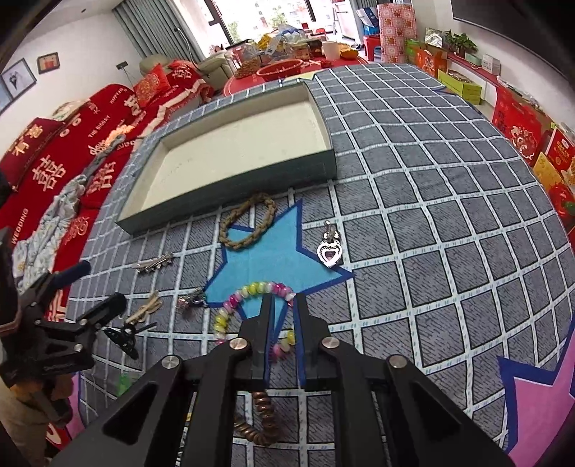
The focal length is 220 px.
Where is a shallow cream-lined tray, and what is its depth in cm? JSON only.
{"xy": [268, 141], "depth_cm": 26.5}
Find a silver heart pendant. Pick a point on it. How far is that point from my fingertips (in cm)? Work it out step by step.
Where the fingertips would meet: at (283, 306), depth ≈ 12.9 cm
Silver heart pendant: at (328, 252), depth ≈ 16.6 cm
Forward = object depth − fingertip depth = 16.6 − 12.9 = 3.7 cm
Right of the fingertips ≈ 3.4 cm
Down from the fingertips ≈ -3.1 cm
Straight-line distance = √(forward² + right² + down²) = √(3.7² + 3.4² + (-3.1)²) = 5.9 cm
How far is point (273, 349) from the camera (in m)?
0.142
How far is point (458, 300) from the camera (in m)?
0.117
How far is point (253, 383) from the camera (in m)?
0.062
